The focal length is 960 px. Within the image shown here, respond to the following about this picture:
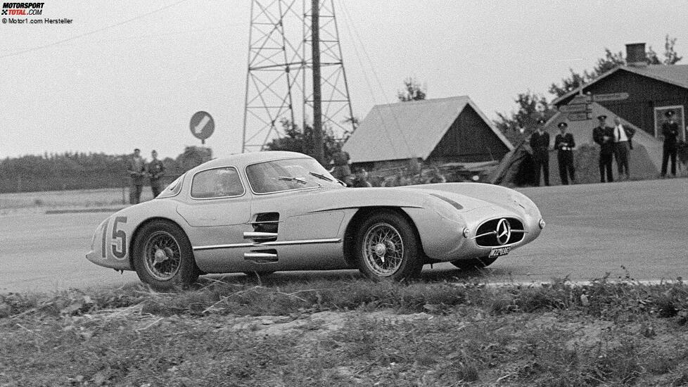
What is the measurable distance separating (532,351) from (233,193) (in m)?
4.68

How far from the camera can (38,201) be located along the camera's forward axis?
44.3 m

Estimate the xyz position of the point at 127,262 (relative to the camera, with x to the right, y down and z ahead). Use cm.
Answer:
(-215, 68, 955)

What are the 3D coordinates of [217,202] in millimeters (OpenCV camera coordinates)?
(-1218, 85, 9281)

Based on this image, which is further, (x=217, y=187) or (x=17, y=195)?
(x=17, y=195)

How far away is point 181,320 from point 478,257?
10.2ft

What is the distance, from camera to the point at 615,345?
5129 millimetres

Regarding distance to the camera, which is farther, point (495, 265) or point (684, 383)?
point (495, 265)

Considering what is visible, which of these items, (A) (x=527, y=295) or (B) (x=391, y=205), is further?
(B) (x=391, y=205)

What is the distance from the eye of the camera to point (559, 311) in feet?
19.4

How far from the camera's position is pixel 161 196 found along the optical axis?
9797 mm

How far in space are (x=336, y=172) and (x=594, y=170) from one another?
11454mm

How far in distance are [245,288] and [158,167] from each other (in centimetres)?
2369

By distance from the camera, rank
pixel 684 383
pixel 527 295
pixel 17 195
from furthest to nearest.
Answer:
pixel 17 195 → pixel 527 295 → pixel 684 383

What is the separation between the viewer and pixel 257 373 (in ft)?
18.1

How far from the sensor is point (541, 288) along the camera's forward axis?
250 inches

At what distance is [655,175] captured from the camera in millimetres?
26594

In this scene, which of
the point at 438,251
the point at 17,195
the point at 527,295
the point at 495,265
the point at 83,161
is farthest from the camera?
the point at 83,161

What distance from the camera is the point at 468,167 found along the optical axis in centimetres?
3036

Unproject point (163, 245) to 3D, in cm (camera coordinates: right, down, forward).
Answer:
(-178, 51, 948)

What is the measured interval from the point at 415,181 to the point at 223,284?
18.5 metres

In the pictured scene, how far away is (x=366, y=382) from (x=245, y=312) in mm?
2002

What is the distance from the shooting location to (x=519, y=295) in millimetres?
6246
